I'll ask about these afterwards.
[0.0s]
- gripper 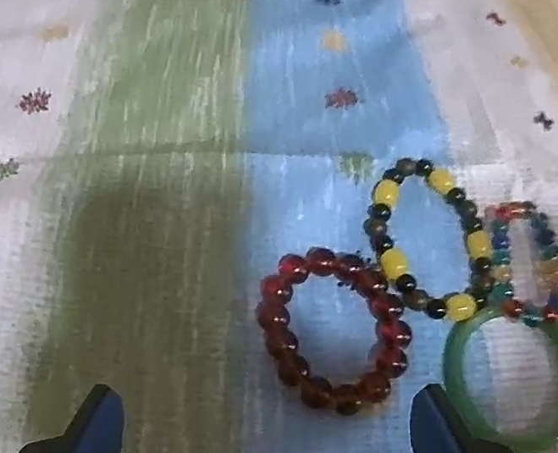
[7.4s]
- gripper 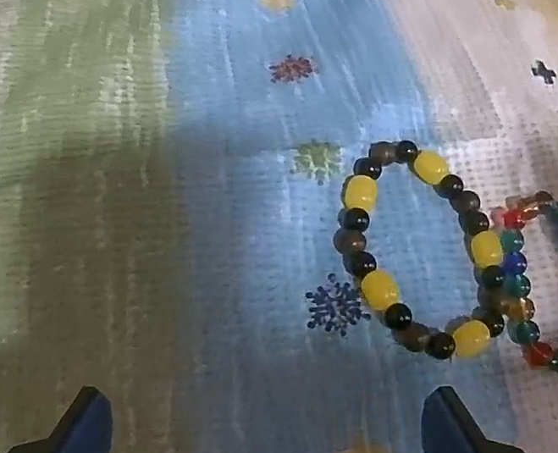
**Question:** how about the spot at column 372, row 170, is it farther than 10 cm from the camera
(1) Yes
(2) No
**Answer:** (1) Yes

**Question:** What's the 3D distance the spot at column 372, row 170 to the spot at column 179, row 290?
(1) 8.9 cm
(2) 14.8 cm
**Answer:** (1) 8.9 cm

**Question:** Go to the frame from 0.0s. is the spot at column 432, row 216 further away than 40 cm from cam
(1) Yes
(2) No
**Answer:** (2) No

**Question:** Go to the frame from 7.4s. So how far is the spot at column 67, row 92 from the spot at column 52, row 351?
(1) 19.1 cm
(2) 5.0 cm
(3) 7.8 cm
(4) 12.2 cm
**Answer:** (4) 12.2 cm

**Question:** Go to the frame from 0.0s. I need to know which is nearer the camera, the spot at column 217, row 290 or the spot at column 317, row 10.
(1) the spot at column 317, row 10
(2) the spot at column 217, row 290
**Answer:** (2) the spot at column 217, row 290

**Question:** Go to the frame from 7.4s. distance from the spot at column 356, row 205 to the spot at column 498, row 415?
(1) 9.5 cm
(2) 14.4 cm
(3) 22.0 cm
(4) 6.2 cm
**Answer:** (1) 9.5 cm

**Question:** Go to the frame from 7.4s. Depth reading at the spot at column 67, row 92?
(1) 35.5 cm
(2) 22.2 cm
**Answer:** (2) 22.2 cm

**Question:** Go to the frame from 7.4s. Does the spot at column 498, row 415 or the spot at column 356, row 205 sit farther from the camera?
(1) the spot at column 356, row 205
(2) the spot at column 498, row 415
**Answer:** (1) the spot at column 356, row 205

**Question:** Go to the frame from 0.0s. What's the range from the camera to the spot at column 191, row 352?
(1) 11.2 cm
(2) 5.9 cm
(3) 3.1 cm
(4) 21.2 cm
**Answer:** (4) 21.2 cm

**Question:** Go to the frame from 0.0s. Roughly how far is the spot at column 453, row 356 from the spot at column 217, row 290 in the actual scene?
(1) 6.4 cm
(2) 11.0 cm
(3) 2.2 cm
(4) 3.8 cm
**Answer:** (2) 11.0 cm

